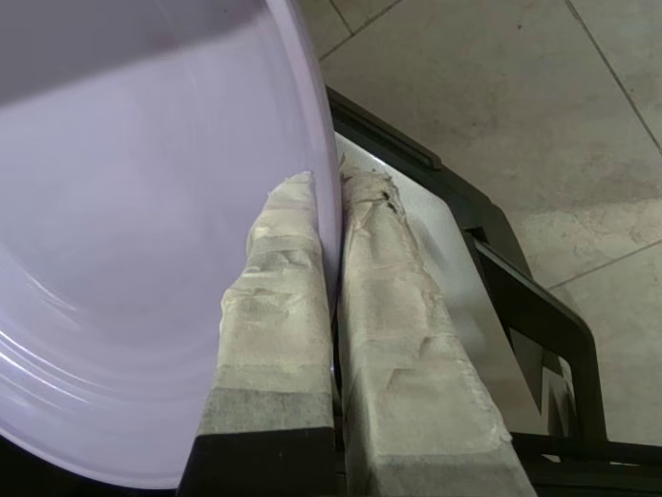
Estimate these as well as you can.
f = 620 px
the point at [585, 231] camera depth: 633 mm.
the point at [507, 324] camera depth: 455 mm.
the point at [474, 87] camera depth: 620 mm.
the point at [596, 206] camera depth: 621 mm.
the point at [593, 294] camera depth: 651 mm.
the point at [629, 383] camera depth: 671 mm.
